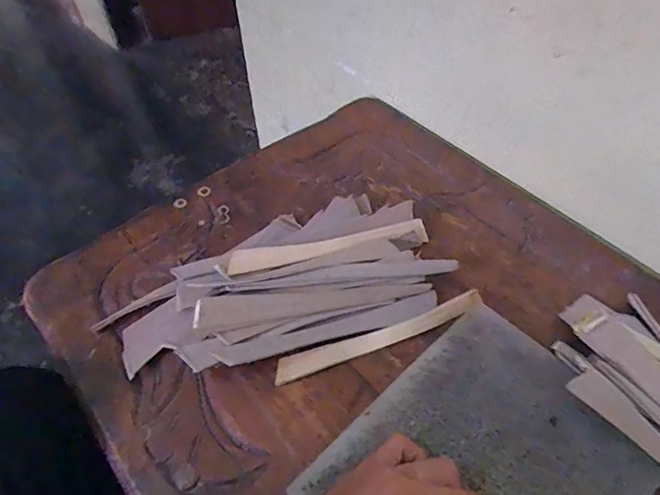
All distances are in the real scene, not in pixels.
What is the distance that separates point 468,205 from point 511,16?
17.8 cm

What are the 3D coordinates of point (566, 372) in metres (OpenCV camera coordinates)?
(0.176, 0.093, 0.347)

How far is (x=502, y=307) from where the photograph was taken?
398 millimetres

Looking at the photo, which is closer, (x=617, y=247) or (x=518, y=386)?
(x=518, y=386)

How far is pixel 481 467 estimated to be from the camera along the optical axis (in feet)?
1.030

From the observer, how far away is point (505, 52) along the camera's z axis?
0.443 m

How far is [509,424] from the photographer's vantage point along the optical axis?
1.086 ft

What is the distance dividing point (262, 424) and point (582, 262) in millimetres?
329

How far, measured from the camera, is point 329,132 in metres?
0.558

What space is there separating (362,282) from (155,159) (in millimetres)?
860

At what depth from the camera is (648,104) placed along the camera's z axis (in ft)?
1.229

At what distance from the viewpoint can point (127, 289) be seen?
415 millimetres

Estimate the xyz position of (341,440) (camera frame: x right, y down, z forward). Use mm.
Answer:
(8, 133, 322)

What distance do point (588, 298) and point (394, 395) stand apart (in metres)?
0.201

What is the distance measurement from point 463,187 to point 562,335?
18.8cm

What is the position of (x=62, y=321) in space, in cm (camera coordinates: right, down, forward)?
(-23.1, 6.4, 40.1)

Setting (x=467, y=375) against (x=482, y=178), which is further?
(x=482, y=178)

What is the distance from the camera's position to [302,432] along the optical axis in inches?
13.39

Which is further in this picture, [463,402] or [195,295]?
[195,295]

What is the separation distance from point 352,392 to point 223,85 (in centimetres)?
114.0

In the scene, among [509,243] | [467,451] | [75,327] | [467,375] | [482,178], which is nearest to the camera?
[467,451]

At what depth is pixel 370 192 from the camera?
494 millimetres

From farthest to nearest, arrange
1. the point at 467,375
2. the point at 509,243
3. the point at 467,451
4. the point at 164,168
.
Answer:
the point at 164,168
the point at 509,243
the point at 467,375
the point at 467,451
